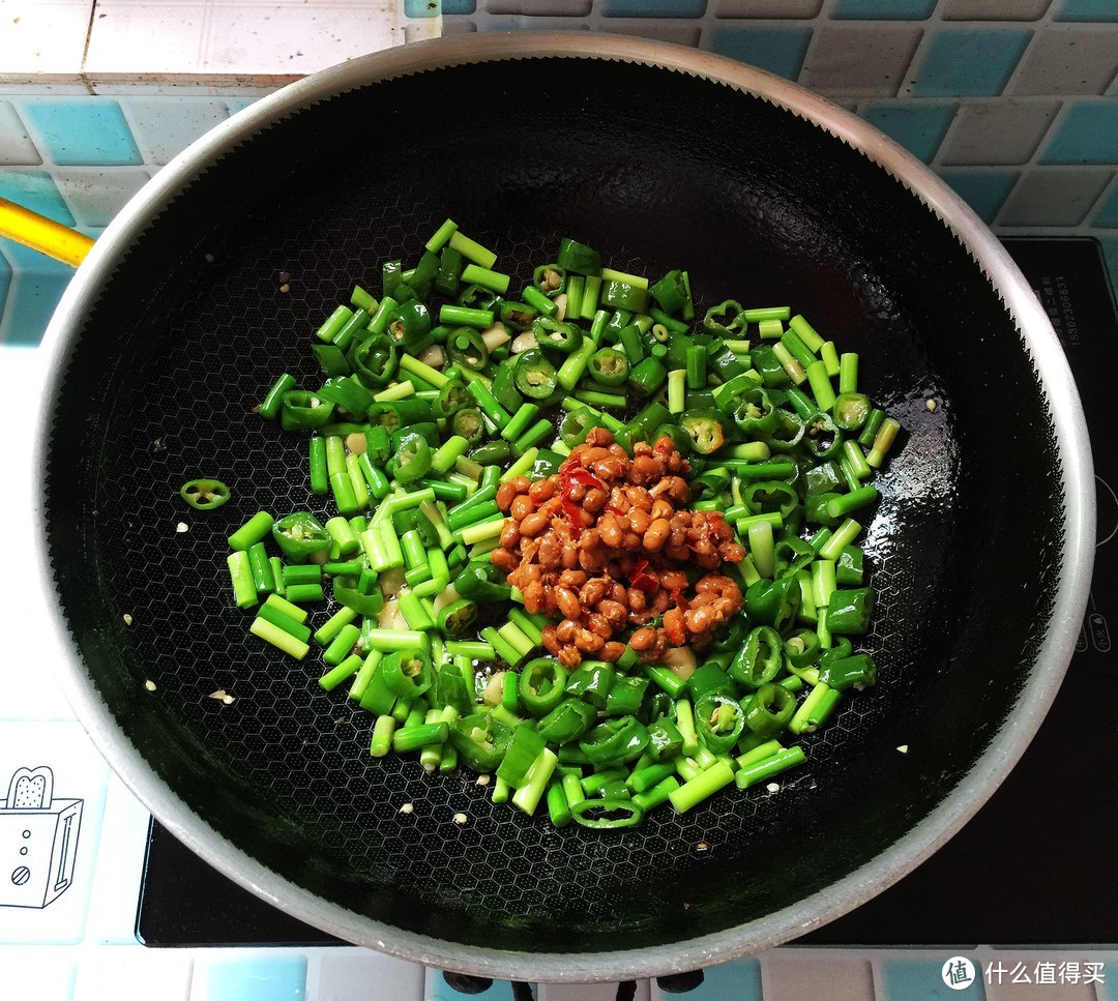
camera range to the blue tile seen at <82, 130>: 20.5 inches
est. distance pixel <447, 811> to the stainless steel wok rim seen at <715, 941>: 4.0 inches
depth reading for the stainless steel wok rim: 15.5 inches
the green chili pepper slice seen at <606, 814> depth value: 17.7 inches
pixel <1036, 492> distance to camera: 17.5 inches
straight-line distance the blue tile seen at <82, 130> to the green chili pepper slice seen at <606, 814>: 12.5 inches
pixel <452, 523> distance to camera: 19.0 inches
